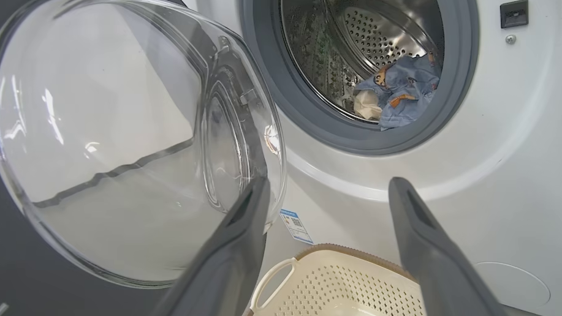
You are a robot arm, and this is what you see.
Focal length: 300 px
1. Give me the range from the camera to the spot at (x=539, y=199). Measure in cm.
27.7
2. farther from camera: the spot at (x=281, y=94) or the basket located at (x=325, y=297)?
basket located at (x=325, y=297)
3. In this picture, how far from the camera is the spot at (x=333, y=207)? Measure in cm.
53.7
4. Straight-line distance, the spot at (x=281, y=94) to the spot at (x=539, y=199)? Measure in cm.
35.1
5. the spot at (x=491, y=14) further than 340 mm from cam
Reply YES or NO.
NO
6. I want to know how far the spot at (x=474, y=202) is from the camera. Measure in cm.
33.2
